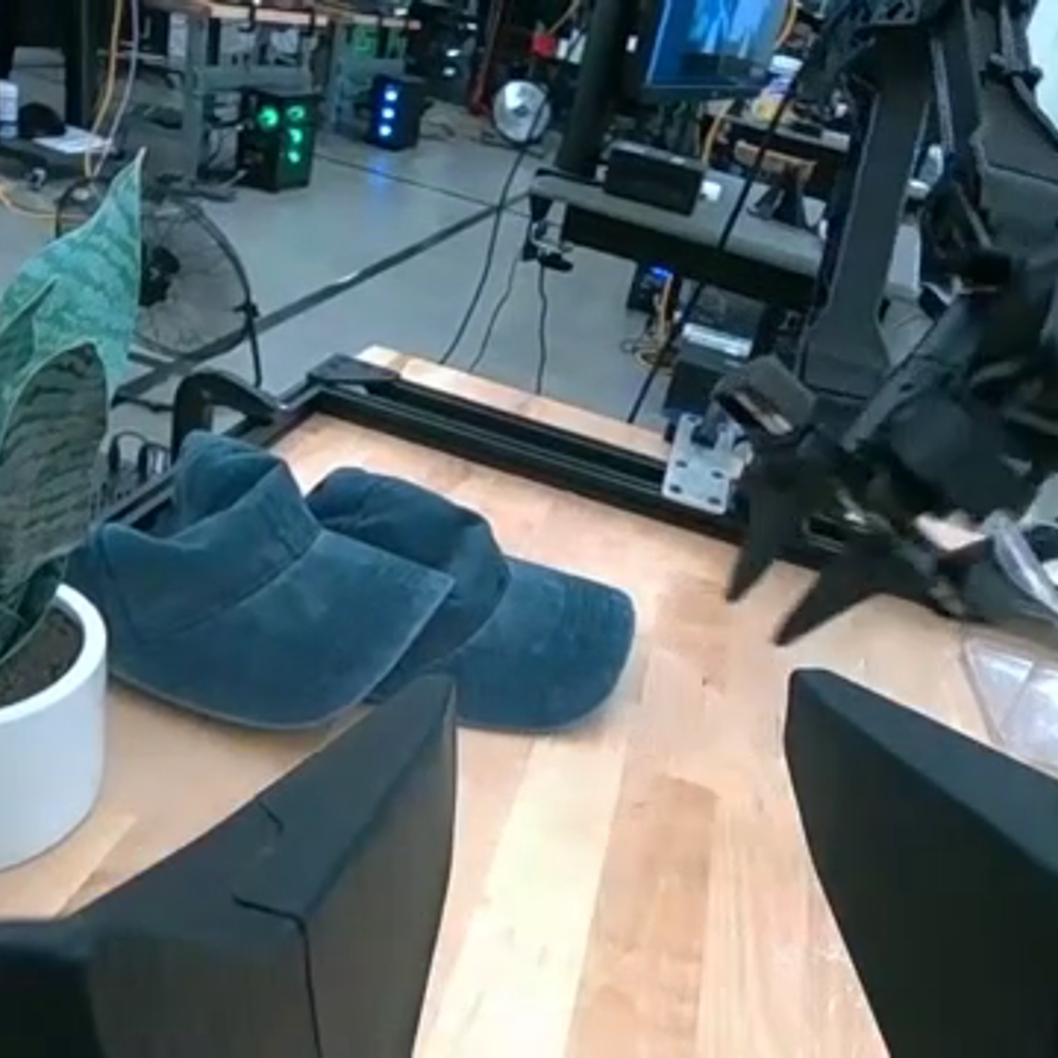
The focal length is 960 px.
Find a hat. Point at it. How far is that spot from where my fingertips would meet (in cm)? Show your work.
Where the fingertips would meet: pixel (610, 705), depth ≈ 11.0 cm
Hat: pixel (263, 612), depth ≈ 44.9 cm
Forward = object depth - fingertip depth = 44.9 - 11.0 = 33.9 cm
Right of the fingertips ≈ -13.2 cm
Down from the fingertips ≈ 1.6 cm
Straight-line distance = √(forward² + right² + down²) = √(33.9² + (-13.2)² + 1.6²) = 36.4 cm
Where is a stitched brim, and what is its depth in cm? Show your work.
Location: (536, 665)
Opposite edges: (489, 619), (604, 701)
Size in the image = √((604 - 489)² + (701 - 619)²) = 141 px
True size ≈ 7.3 cm
Depth = focal length · true size / size in the image = 960 · 7.3 / 141 = 49.7 cm
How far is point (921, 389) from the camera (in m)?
0.460
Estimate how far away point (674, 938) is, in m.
0.396
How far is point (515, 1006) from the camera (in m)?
0.352
